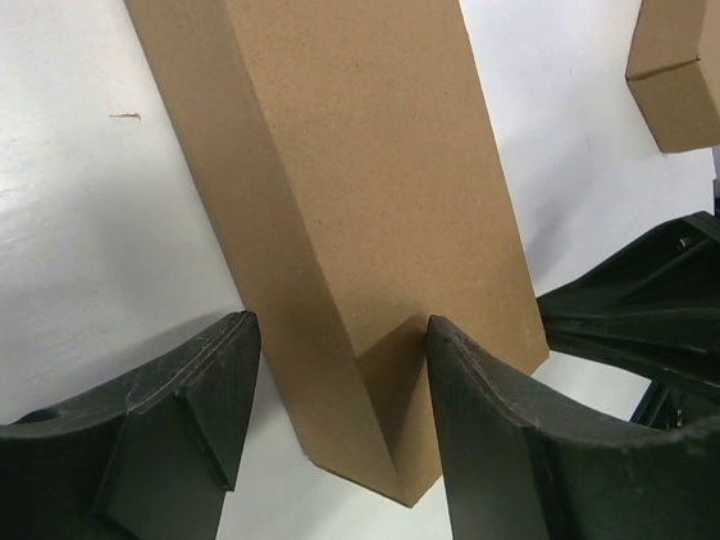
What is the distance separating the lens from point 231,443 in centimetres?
12.0

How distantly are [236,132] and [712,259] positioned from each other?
190 mm

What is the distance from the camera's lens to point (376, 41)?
143 millimetres

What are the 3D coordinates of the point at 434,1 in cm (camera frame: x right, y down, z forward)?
(2.4, -8.6, 15.9)

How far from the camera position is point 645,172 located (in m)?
0.42

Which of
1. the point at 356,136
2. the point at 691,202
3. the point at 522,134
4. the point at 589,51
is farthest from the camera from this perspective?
the point at 691,202

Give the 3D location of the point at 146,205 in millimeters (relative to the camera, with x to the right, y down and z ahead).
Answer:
(-64, -19, 150)

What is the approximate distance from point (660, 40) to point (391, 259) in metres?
0.37

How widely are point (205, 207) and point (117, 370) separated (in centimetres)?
5.5

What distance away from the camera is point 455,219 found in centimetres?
16.2

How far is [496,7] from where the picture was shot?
10.88 inches

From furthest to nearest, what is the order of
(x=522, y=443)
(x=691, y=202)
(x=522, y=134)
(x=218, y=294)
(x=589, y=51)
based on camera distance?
(x=691, y=202), (x=589, y=51), (x=522, y=134), (x=218, y=294), (x=522, y=443)

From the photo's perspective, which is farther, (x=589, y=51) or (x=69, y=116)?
(x=589, y=51)

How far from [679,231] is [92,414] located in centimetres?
23.0

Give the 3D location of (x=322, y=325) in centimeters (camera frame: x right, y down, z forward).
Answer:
(-1.1, 1.5, 13.9)

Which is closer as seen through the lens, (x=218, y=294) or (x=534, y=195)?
(x=218, y=294)

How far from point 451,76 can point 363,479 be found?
5.27 inches

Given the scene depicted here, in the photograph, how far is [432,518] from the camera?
0.23 m

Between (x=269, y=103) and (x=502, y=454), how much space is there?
0.300 ft

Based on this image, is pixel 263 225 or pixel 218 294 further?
pixel 218 294

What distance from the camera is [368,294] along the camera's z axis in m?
0.14

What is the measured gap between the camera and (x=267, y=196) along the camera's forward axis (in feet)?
0.43

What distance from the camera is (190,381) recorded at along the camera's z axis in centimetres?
9.2
